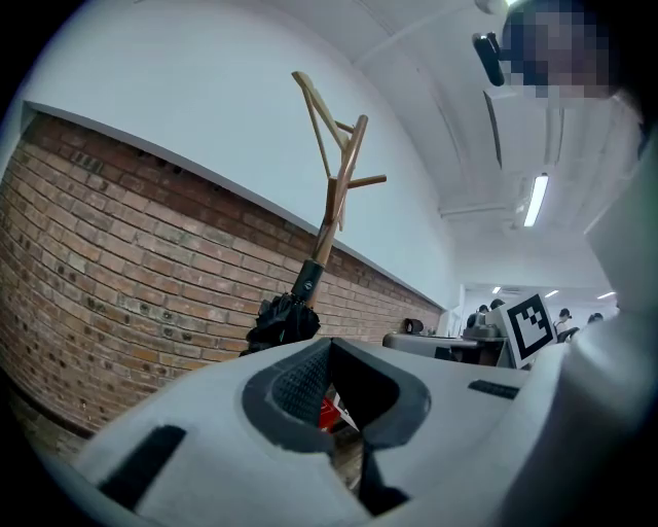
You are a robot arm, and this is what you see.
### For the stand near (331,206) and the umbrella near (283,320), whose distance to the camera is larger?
I'd go with the stand.

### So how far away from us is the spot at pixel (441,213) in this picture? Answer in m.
Roughly 2.056 meters.

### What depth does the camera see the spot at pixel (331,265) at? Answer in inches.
Close to 34.9 inches.

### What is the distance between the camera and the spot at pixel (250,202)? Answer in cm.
That's 59.2 centimeters.

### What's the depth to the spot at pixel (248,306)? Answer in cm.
Estimated at 59.8 centimeters.

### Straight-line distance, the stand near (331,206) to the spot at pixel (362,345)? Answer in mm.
Straight line: 232 millimeters.

